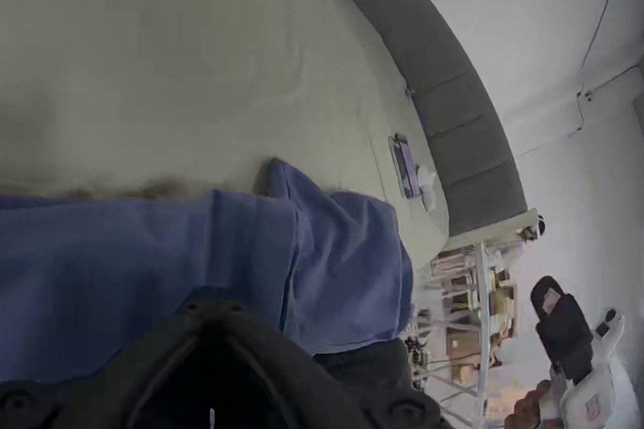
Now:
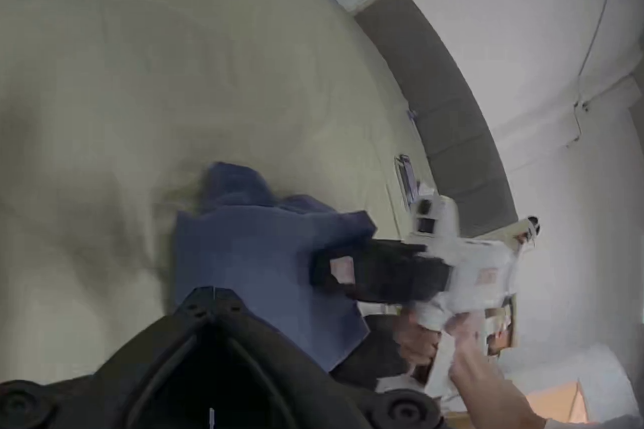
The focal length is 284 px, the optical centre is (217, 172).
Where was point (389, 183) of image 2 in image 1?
[382, 165]
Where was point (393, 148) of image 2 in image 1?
[388, 128]
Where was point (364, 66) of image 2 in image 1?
[355, 37]
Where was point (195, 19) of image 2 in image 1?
out of view
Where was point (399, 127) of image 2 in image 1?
[395, 106]
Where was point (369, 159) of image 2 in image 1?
[354, 134]
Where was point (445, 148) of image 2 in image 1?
[447, 131]
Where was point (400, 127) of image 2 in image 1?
[397, 106]
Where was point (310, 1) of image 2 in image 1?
out of view
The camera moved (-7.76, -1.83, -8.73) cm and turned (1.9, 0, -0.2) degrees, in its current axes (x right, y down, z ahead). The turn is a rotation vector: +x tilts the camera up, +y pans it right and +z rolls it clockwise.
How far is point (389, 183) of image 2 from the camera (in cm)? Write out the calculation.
In image 1: (382, 165)
Lens distortion: too large to triangulate
Estimated depth: about 54.7 cm
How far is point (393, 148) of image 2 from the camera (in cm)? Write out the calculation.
In image 1: (388, 128)
Lens distortion: too large to triangulate
Estimated depth: about 65.8 cm
